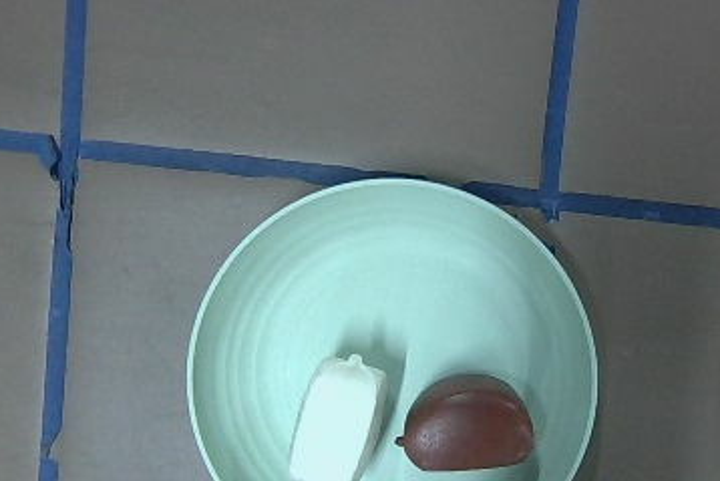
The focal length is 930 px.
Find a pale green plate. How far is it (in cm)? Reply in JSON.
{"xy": [409, 274], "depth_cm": 47.6}
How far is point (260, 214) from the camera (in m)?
0.47
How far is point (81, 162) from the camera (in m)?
0.47
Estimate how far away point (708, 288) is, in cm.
48.4
